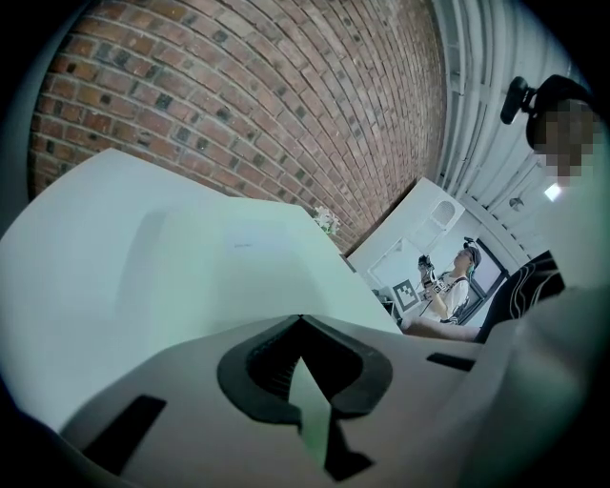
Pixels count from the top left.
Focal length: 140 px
Question: Give me the depth of the spot at pixel (x=237, y=157). In centimetres, please. Digits only.
Answer: 42.5

Question: Tell me if the spot at pixel (x=319, y=219) is beyond 89 centimeters from the camera. Return a boolean.
Answer: False

Question: How much distance separates the camera from the spot at pixel (x=353, y=152)? In centimetres, please. Digits only.
Answer: 66.0

Question: Give the 3D distance separating the spot at pixel (x=396, y=238) and the spot at pixel (x=237, y=157). In centimetres, please. Digits only.
Answer: 143.7

Question: Please report the distance between the lens and the spot at pixel (x=346, y=167). In centimetres, please. Digits only.
Answer: 71.0

Question: What's the z-distance of the spot at pixel (x=396, y=238) from the camera? In centimetres, please. Digits only.
Answer: 126.5

